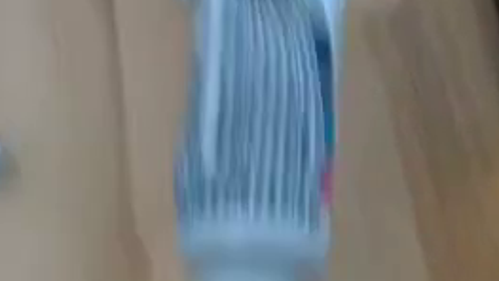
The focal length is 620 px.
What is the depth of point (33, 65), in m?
0.28
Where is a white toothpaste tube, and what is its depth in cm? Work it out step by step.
Location: (257, 152)
Edges: (184, 136), (332, 146)
Size in pixels = √((332 - 184)² + (146 - 136)²) = 148 px
Real size ≈ 2.4 cm
Depth = focal length · real size / size in pixels = 620 · 2.4 / 148 = 10.1 cm
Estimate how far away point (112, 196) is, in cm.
25.5
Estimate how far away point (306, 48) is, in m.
0.10
